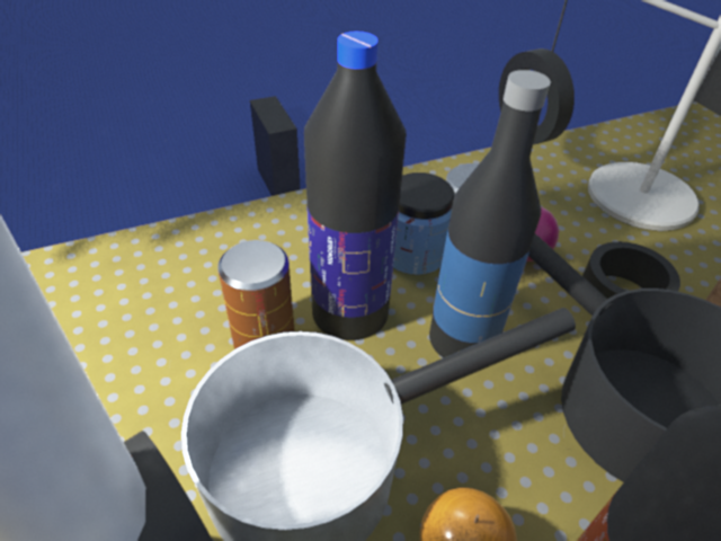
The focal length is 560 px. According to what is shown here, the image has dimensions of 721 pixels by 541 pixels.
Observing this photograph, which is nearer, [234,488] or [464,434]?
[234,488]

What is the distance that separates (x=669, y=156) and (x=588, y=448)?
0.587 meters

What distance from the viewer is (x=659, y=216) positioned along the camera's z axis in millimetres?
763

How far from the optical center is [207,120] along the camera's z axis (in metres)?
2.699

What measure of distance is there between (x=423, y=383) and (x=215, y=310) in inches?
11.14

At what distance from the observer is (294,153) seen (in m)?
2.122

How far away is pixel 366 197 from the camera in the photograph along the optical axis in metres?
0.478

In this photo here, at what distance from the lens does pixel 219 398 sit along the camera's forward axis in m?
0.491

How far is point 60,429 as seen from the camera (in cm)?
21.6

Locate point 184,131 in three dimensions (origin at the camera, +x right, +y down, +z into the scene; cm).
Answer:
(-82.3, -64.9, 262.0)

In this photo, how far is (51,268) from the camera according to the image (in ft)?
2.222

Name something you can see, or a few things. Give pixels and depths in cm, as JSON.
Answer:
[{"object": "pot", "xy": [639, 360], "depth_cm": 60.2}, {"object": "jar", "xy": [423, 222], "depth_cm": 62.8}, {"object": "bottle", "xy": [491, 227], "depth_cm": 46.3}]

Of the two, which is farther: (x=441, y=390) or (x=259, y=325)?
(x=441, y=390)

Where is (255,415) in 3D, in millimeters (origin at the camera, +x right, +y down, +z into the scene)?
(-101, 139, 540)

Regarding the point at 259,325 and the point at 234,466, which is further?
the point at 259,325

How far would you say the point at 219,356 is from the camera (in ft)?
1.946

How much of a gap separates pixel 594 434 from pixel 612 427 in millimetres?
28

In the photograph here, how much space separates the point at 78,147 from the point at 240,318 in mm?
2351
